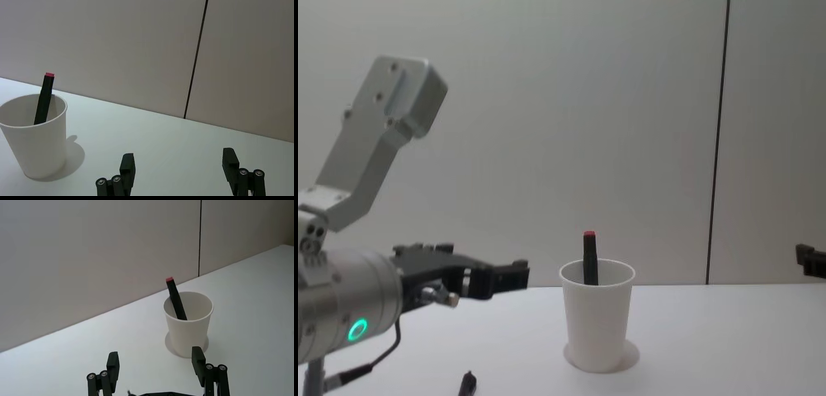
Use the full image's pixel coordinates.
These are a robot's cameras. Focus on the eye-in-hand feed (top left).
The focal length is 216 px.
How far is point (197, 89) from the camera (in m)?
0.492
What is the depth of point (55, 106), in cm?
35.2
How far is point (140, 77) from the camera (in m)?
0.507
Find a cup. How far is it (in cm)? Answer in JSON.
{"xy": [35, 136], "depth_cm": 29.3}
